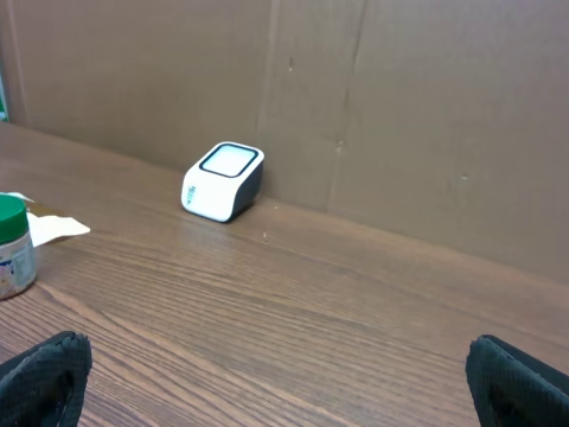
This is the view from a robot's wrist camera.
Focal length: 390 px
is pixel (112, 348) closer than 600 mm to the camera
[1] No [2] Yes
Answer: 2
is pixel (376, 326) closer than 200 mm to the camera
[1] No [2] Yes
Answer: 1
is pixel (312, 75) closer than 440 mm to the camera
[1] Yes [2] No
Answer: 2
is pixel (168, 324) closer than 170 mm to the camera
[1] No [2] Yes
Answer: 1
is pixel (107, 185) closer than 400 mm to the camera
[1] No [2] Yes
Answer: 1
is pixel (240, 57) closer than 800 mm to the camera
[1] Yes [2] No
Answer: 1
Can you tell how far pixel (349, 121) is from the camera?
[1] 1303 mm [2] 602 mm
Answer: 2
